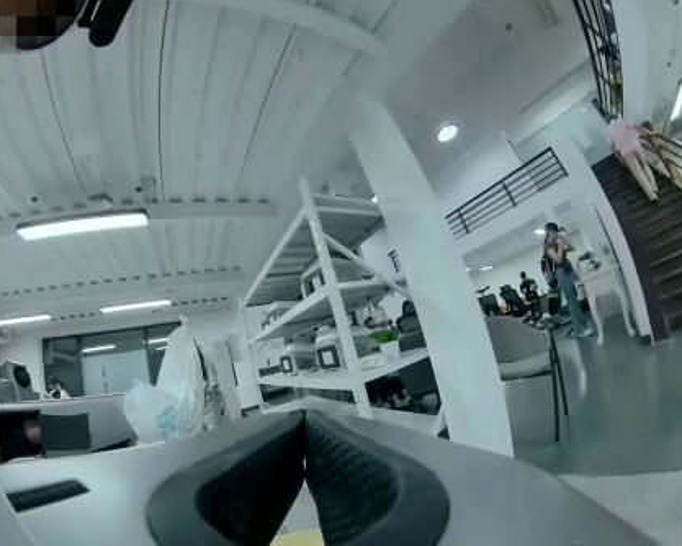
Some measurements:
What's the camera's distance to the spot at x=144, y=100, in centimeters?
Its depth is about 113.3 centimeters.

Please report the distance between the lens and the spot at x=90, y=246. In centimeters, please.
That's 209.1 centimeters.

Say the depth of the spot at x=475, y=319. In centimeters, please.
Depth: 114.0 centimeters.

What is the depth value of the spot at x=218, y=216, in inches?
About 90.6 inches.

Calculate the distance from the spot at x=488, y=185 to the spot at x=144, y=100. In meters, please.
Estimated: 6.931 meters.

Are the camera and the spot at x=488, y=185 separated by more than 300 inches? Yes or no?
no

